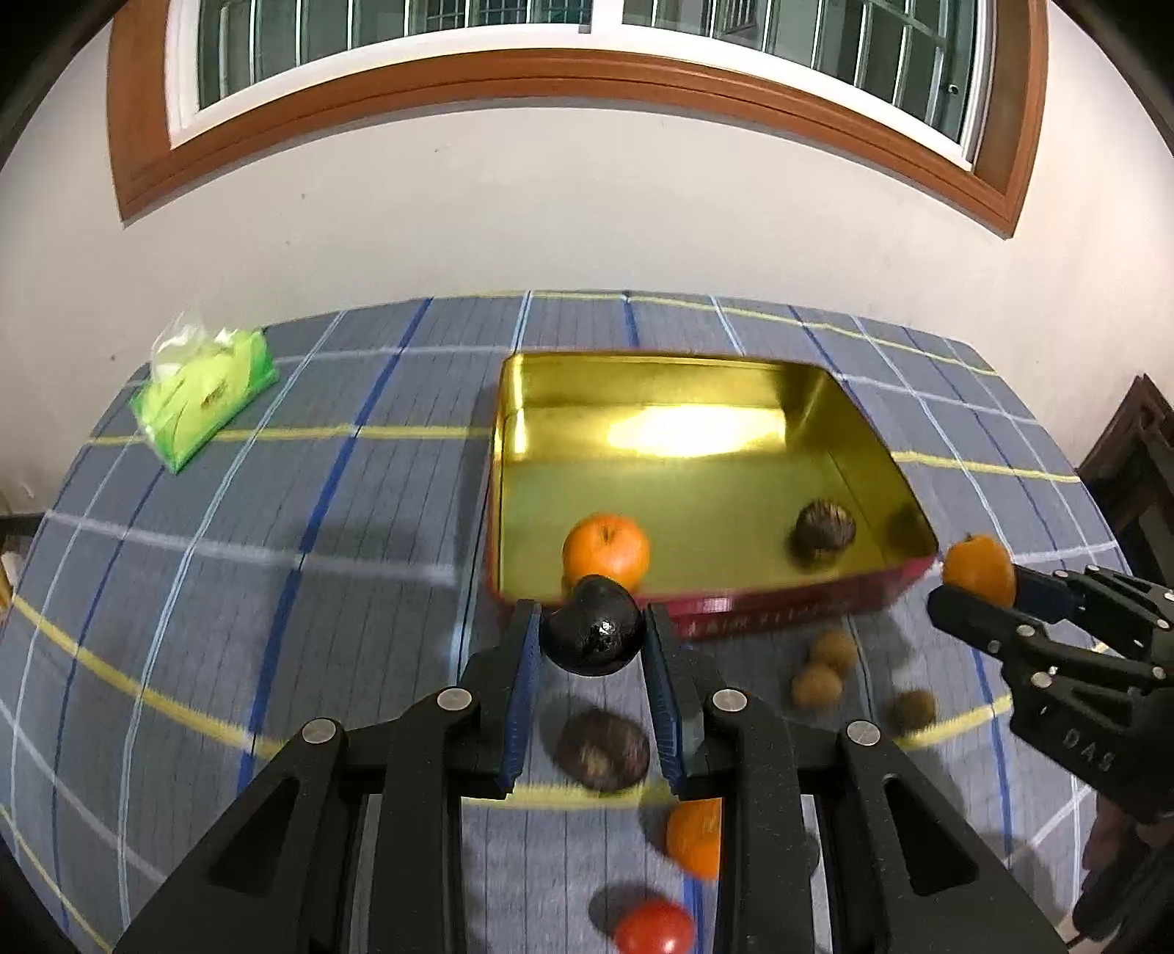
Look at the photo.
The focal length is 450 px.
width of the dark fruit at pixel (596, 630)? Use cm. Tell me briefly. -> I'd say 2.2 centimetres.
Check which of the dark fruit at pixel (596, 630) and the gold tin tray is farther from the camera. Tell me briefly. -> My answer is the gold tin tray.
